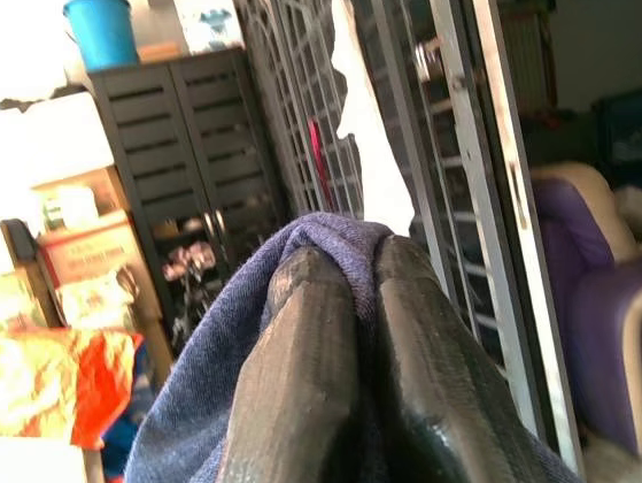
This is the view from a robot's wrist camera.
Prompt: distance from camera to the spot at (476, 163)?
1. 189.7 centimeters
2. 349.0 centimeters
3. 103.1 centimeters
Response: 3

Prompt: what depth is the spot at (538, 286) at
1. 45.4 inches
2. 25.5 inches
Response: 1

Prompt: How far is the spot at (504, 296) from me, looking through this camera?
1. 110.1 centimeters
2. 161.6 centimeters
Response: 1

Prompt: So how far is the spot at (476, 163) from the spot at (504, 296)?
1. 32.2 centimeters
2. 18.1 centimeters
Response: 1

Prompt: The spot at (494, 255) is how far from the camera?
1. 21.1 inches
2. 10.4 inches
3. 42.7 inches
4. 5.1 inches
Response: 3

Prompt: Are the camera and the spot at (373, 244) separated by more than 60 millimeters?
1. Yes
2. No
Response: 1

